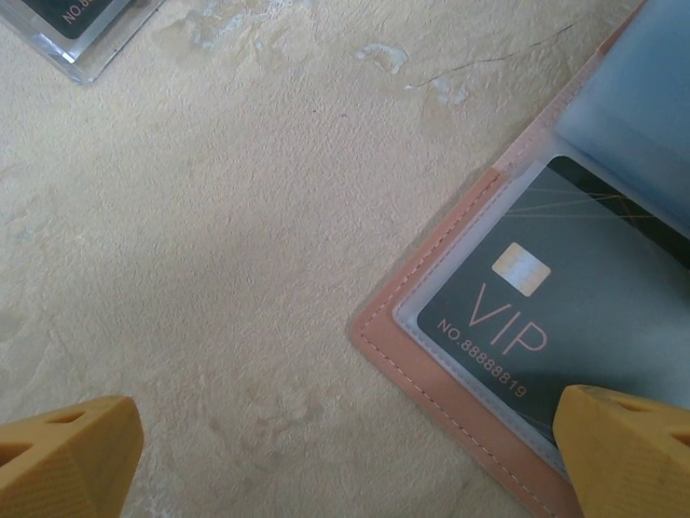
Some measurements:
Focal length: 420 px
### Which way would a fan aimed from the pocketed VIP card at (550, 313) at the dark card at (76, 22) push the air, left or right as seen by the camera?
left

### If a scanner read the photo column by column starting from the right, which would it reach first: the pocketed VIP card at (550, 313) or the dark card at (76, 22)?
the pocketed VIP card

